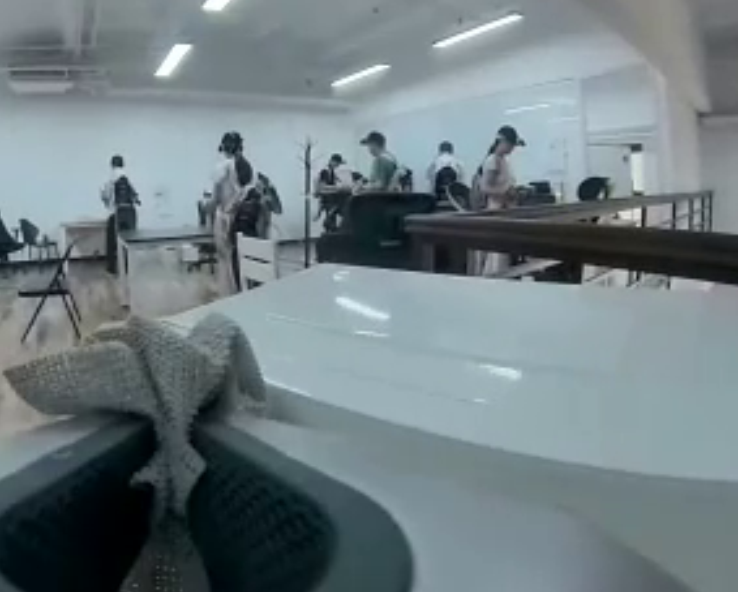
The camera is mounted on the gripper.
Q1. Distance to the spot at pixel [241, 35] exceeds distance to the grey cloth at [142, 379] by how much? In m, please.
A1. Approximately 4.75 meters.

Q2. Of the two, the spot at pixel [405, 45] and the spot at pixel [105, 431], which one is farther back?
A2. The spot at pixel [405, 45].

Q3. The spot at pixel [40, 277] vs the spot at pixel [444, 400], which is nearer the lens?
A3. The spot at pixel [444, 400].

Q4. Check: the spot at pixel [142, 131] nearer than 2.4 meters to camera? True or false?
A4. False.

